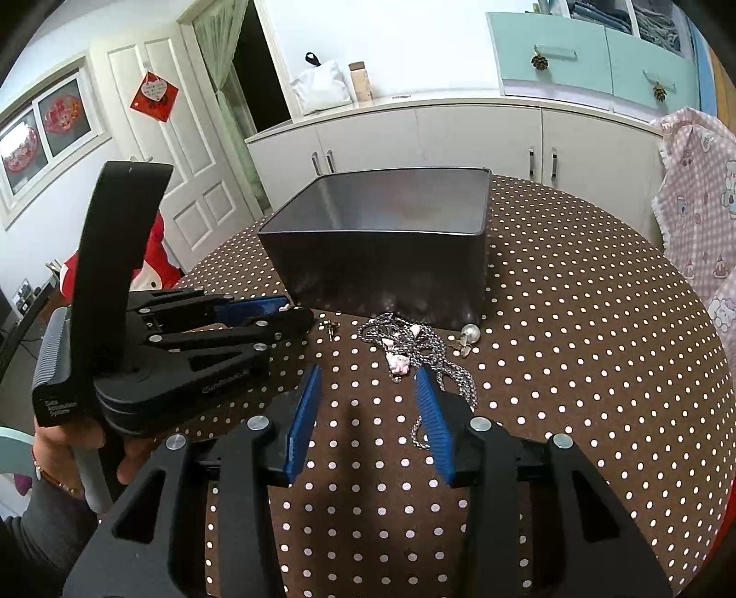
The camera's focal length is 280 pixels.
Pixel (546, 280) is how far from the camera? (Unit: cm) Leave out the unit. 17.4
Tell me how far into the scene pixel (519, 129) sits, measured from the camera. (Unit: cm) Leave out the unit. 59.8
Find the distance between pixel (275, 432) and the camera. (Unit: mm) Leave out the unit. 74
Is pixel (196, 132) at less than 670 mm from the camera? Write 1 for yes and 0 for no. 0
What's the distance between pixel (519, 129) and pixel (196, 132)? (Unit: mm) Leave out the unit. 1975
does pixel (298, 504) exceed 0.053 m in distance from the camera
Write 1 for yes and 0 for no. 1
